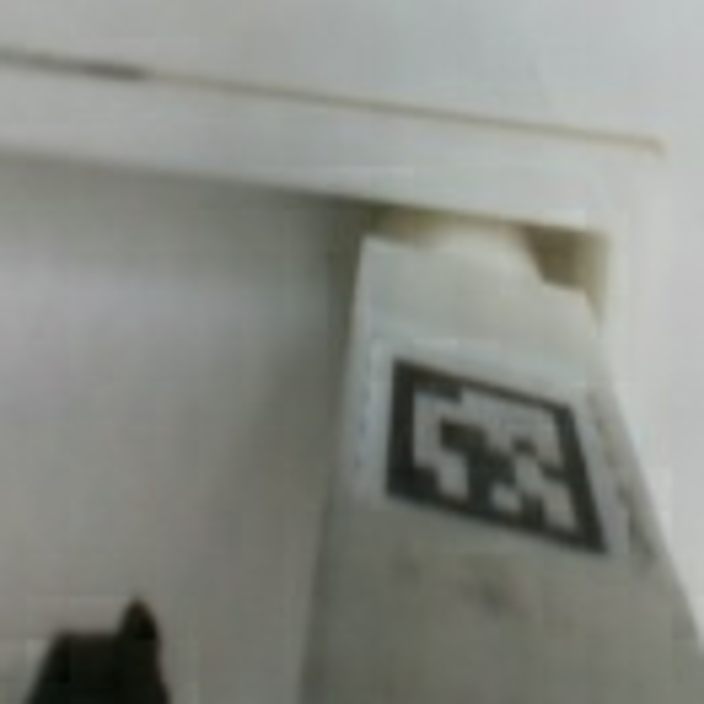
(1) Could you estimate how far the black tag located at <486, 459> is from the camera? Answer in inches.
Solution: The black tag located at <486, 459> sits about 3.4 inches away.
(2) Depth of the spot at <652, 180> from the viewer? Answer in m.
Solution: Approximately 0.111 meters.
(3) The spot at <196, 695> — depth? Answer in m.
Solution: The depth is 0.163 meters.
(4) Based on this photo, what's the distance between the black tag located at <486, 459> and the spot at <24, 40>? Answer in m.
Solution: 0.070 meters or so.
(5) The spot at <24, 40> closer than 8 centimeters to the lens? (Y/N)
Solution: N
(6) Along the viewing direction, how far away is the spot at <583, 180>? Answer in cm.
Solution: About 11.2 centimeters.
